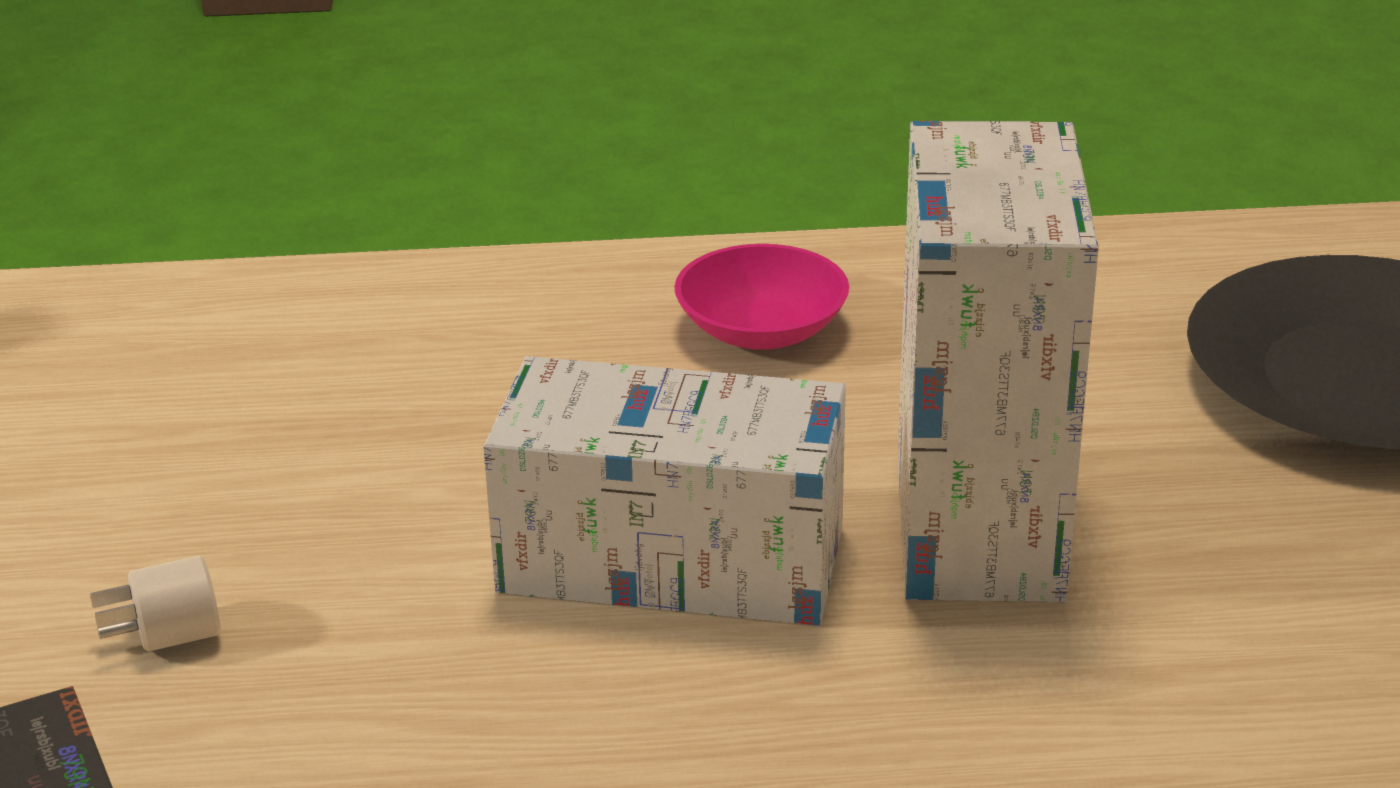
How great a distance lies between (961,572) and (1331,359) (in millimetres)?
248

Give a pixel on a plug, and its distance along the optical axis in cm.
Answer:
[161,605], 86.2 cm

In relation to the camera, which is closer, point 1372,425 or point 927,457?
point 927,457

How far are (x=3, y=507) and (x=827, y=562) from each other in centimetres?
34.8

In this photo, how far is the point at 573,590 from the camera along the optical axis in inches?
35.25

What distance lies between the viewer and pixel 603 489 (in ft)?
2.841

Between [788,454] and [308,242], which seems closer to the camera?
[788,454]

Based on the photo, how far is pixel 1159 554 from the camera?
3.013 feet

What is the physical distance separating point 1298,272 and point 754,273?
0.255m

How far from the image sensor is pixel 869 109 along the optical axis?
3163mm

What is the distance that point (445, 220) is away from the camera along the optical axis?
9.561 ft

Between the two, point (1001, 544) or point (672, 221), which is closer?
point (1001, 544)

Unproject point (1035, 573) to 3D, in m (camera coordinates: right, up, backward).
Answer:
(0.130, -0.069, -0.886)

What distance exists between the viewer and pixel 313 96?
10.584 feet

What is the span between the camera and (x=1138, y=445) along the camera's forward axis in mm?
983

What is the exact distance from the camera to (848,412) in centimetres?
100.9

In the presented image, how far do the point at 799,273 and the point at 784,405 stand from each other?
21.0 centimetres

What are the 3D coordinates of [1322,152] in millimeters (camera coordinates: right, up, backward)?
(824, 320, -3033)
